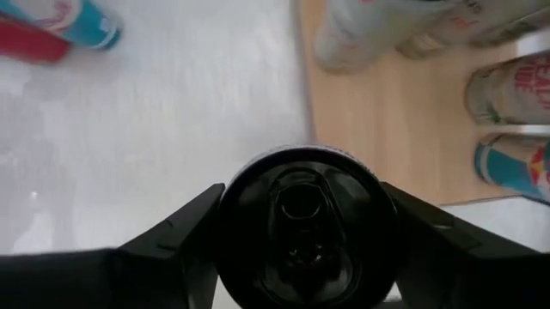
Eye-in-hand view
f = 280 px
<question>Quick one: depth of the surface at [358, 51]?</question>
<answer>20.1 centimeters</answer>
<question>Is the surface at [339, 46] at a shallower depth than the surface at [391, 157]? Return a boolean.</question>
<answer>true</answer>
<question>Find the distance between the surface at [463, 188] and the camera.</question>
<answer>27.2 centimeters</answer>
